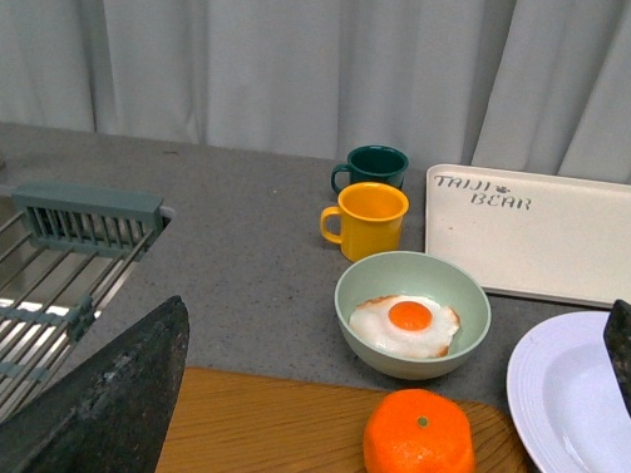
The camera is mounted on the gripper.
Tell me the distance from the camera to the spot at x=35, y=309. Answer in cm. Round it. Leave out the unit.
59

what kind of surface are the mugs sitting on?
they're on a dark grey countertop or tabletop.

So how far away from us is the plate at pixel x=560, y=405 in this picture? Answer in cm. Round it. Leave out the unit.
40

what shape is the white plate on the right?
it looks round, though part of it is cut off or hidden.

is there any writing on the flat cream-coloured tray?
yes, there is

